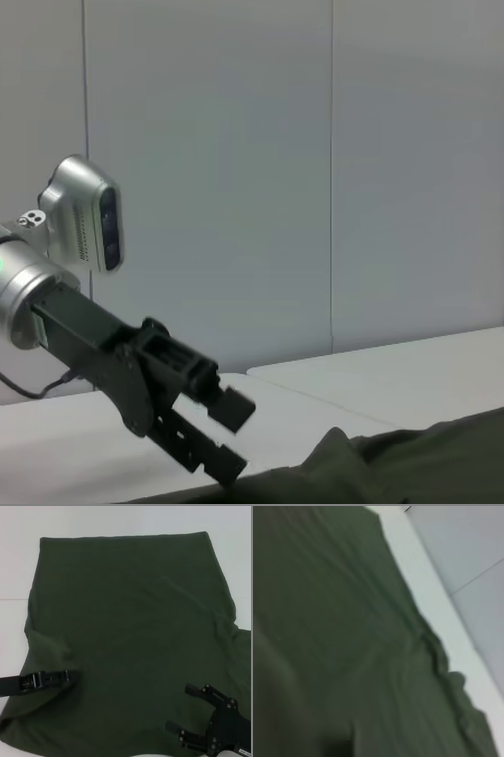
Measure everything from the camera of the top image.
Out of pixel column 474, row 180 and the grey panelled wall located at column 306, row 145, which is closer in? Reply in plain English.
For pixel column 474, row 180 versus the grey panelled wall located at column 306, row 145, closer to the camera is the grey panelled wall located at column 306, row 145.
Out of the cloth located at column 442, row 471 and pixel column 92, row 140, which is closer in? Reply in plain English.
For the cloth located at column 442, row 471 versus pixel column 92, row 140, closer to the camera is the cloth located at column 442, row 471.
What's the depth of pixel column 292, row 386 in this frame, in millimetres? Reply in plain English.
In camera coordinates, pixel column 292, row 386 has a depth of 868 mm.
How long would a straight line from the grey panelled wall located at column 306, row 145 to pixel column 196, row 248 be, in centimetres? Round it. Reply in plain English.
From the grey panelled wall located at column 306, row 145 to pixel column 196, row 248 it is 24 cm.
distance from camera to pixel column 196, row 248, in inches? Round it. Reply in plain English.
Seen from the camera, pixel column 196, row 248 lies at a depth of 36 in.
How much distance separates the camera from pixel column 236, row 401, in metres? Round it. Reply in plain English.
Seen from the camera, pixel column 236, row 401 lies at a depth of 0.45 m.
